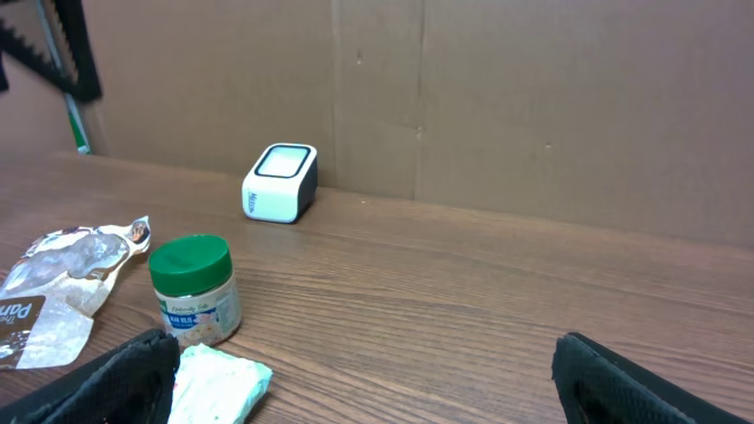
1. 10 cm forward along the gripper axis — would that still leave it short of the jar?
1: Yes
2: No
1
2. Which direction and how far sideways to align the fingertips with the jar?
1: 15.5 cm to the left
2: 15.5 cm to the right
1
